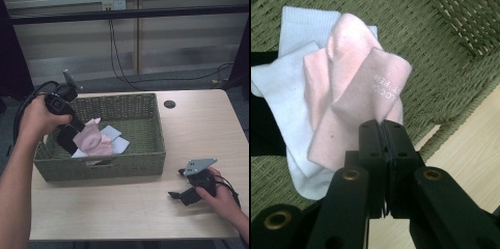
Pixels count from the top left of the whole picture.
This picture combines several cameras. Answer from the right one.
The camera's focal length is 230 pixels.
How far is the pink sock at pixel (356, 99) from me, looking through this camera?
140 mm
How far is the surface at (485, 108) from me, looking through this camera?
347 mm
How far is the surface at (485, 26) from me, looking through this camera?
285 mm
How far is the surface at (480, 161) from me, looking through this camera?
343 mm
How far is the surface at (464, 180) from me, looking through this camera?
335 mm
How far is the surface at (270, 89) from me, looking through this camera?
237 mm
